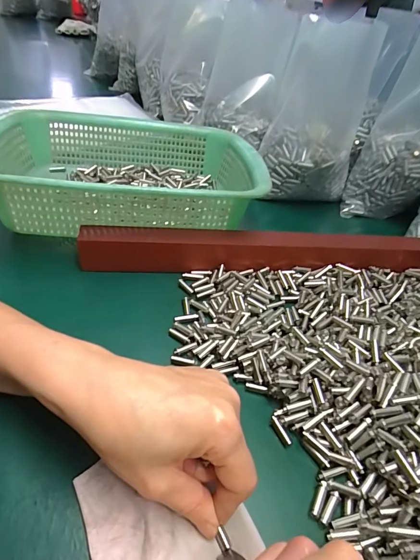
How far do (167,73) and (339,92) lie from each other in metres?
0.310

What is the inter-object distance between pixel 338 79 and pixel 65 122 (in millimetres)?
355

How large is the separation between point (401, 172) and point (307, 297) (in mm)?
239

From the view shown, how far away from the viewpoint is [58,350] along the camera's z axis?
18.7cm

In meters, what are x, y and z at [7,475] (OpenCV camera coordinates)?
(-0.120, 0.116, 0.203)

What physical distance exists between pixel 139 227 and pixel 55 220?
0.077 meters

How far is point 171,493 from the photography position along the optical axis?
17.1 cm

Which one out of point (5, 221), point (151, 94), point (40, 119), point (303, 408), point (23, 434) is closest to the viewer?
point (23, 434)

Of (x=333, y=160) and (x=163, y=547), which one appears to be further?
(x=333, y=160)

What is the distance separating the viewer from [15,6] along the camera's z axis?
1280 millimetres

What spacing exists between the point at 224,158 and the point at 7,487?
42.8 cm

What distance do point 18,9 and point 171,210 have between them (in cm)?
150.2

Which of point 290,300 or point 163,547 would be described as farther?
point 290,300

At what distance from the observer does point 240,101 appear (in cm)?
50.1

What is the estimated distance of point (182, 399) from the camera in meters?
0.170

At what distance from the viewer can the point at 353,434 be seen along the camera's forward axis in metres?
0.232

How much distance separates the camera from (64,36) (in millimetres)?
1192

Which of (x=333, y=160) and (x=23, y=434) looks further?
(x=333, y=160)

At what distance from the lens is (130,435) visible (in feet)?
0.532

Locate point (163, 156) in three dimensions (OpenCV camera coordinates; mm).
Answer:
(-67, -177, 494)

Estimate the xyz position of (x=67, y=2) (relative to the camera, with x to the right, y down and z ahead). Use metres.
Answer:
(-0.534, -1.040, 1.287)

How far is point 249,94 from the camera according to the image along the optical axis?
49.5 centimetres

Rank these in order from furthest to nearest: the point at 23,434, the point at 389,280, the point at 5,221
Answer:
the point at 389,280
the point at 5,221
the point at 23,434
